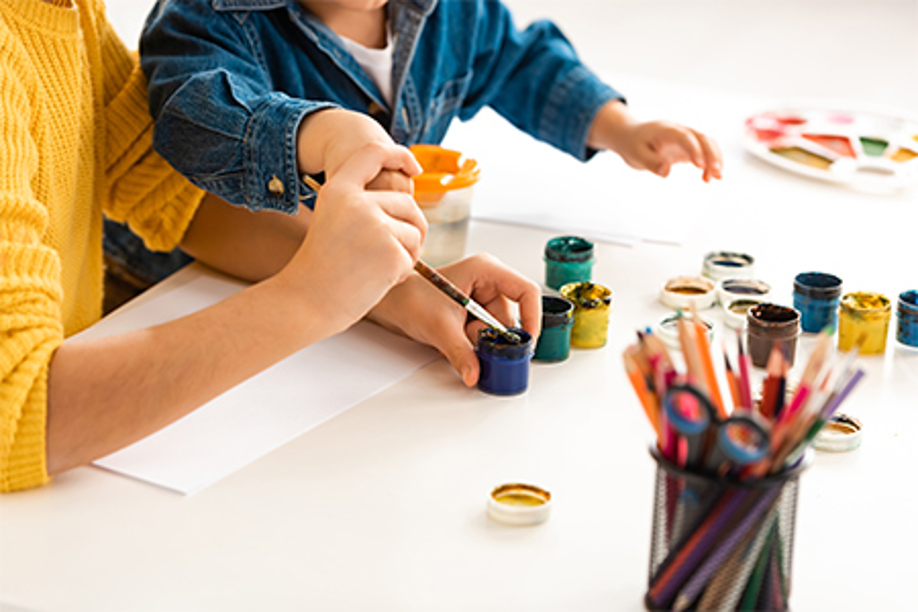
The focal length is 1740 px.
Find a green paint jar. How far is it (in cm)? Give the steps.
Location: (555, 329)
Edges: (551, 360), (559, 298)
Size in pixels = √((559 - 551)² + (360 - 298)²) = 63 px
Physical size ≈ 4.2 cm
Depth = focal length × physical size / size in pixels = 1740 × 4.2 / 63 = 116.0 cm
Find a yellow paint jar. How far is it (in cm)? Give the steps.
Location: (588, 313)
Edges: (586, 282), (592, 347)
Size in pixels = √((592 - 586)² + (347 - 282)²) = 65 px
Physical size ≈ 4.6 cm
Depth = focal length × physical size / size in pixels = 1740 × 4.6 / 65 = 123.1 cm
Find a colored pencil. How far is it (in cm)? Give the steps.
Location: (706, 362)
Edges: (692, 302), (721, 417)
Size in pixels = √((721 - 692)² + (417 - 302)²) = 119 px
Physical size ≈ 6.1 cm
Depth = focal length × physical size / size in pixels = 1740 × 6.1 / 119 = 89.2 cm
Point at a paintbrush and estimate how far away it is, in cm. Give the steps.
Location: (445, 286)
Edges: (302, 176), (521, 341)
Size in pixels = √((521 - 302)² + (341 - 176)²) = 274 px
Physical size ≈ 18.5 cm
Depth = focal length × physical size / size in pixels = 1740 × 18.5 / 274 = 117.5 cm
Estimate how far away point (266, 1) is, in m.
1.33
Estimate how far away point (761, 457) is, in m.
0.87
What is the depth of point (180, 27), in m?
1.30
